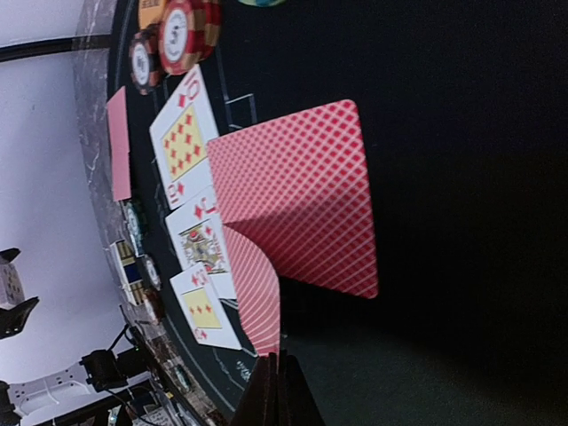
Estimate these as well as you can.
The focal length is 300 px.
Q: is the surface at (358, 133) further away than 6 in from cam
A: no
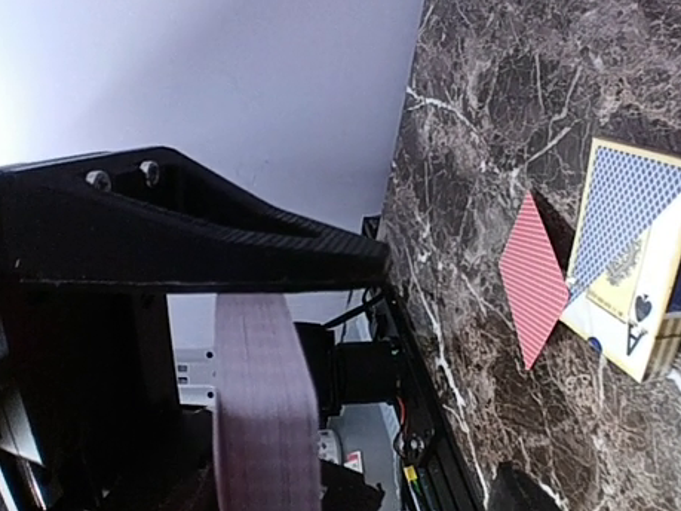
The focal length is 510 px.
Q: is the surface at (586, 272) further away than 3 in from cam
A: yes
